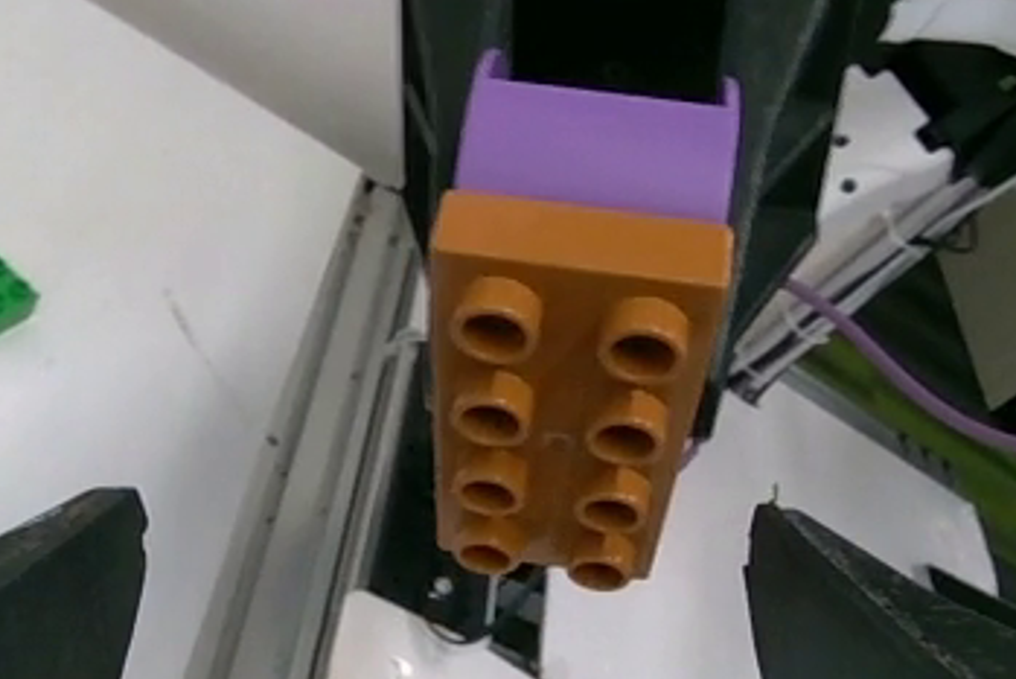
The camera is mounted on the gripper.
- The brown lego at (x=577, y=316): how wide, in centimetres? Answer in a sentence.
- The breadth of the brown lego at (x=577, y=316) is about 3 cm.
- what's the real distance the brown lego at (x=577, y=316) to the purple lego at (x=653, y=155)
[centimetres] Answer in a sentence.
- In the real scene, the brown lego at (x=577, y=316) and the purple lego at (x=653, y=155) are separated by 2 cm, point to point.
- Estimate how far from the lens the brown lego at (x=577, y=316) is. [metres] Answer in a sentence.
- From the viewpoint of this photo, the brown lego at (x=577, y=316) is 0.13 m away.
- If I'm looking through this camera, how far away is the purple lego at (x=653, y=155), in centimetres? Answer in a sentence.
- The distance between the lens and the purple lego at (x=653, y=155) is 13 cm.
